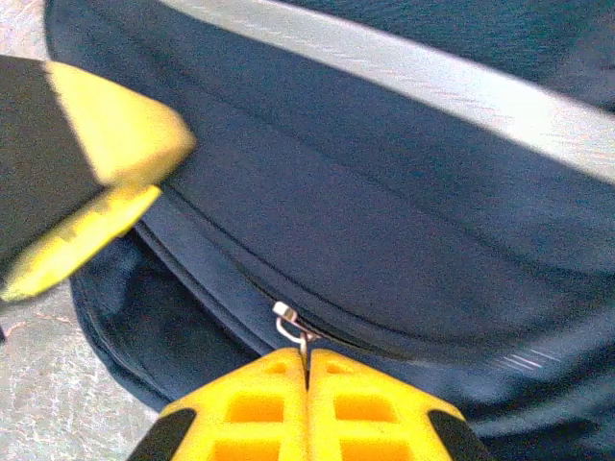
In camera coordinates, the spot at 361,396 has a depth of 2.8 inches.
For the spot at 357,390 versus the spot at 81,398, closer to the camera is the spot at 357,390.
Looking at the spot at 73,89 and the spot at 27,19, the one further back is the spot at 27,19.
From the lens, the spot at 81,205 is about 3.5 inches away.
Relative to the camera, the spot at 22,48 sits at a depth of 13.8 inches.
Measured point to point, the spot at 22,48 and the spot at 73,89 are 14.2 inches apart.
